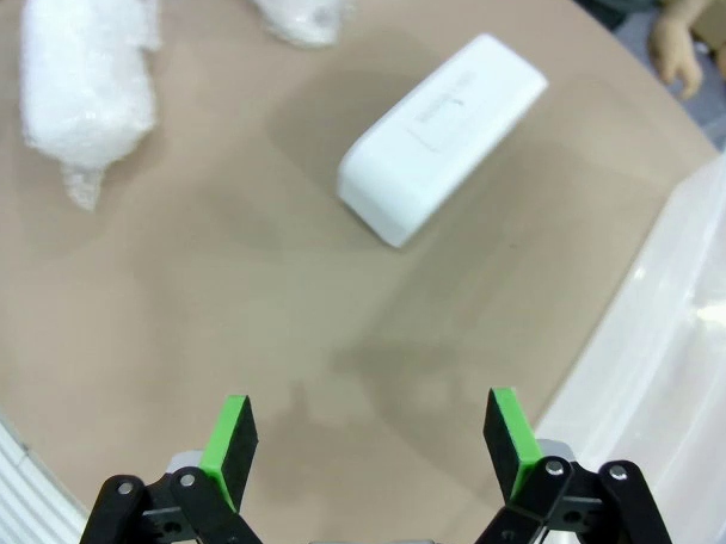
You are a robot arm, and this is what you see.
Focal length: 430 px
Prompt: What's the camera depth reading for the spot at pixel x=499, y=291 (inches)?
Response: 10.9

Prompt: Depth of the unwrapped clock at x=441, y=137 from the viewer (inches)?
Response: 8.3

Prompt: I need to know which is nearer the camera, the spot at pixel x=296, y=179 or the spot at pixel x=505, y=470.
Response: spot at pixel x=505, y=470

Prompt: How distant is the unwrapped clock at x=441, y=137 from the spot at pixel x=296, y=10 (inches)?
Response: 5.6

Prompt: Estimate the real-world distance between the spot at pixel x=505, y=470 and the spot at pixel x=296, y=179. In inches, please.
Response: 8.5

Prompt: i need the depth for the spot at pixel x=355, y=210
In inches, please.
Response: 10.2

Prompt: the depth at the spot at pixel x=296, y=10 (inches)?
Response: 10.0

